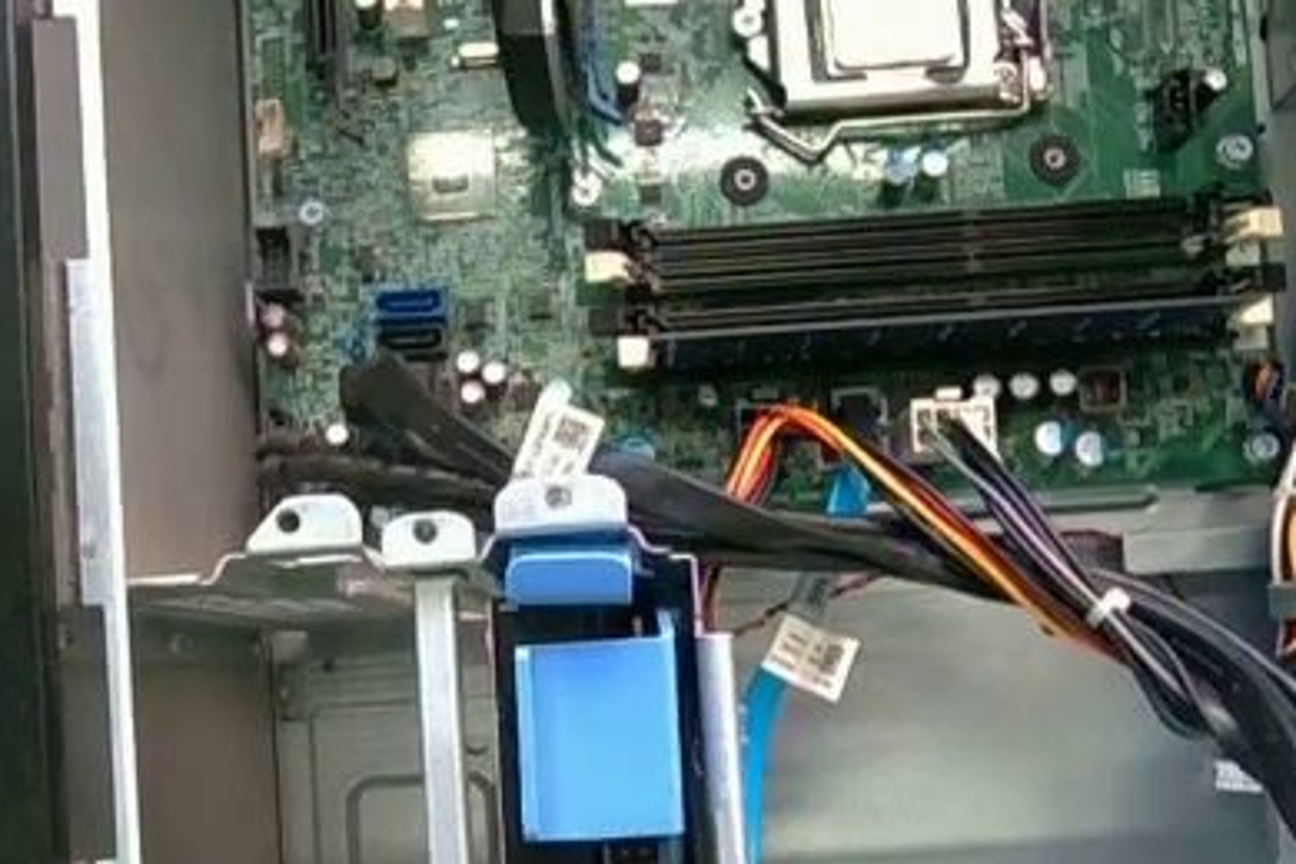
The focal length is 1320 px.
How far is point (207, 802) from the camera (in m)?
0.271
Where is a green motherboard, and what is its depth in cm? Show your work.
Pixel: (397, 181)
Opposite edges: (250, 152), (1261, 152)
Apparent size = 1261 - 250 = 1011 px
Actual size: about 24.6 cm
Distance from the camera = focal length * actual size / apparent size = 1320 * 24.6 / 1011 = 32.1 cm
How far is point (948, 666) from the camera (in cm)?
33.4
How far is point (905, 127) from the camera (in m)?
0.319
